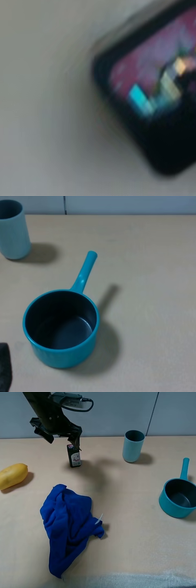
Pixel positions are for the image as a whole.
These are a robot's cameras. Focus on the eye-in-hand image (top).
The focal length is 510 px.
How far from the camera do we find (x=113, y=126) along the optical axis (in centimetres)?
23.6

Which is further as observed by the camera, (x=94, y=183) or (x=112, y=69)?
(x=94, y=183)

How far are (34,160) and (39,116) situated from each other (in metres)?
0.020

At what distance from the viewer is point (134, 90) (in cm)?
15.1

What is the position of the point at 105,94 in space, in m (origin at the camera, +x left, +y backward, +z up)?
(-0.002, -0.151, 0.001)

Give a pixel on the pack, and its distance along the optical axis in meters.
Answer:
(182, 79), 0.150 meters

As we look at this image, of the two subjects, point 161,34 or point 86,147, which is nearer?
point 161,34

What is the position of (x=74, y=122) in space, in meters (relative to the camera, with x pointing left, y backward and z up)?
(0.011, -0.234, -0.011)

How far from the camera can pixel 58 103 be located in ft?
0.764

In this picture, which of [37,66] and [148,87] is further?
[37,66]

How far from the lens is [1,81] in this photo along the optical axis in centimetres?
23.1

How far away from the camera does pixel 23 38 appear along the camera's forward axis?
22.8 centimetres

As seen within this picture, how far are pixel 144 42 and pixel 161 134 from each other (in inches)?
1.10

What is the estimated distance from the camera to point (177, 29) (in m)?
0.147

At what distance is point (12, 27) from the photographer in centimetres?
22.7

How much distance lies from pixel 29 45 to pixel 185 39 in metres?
0.099

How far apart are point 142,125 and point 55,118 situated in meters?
0.087

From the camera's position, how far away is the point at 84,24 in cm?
22.8
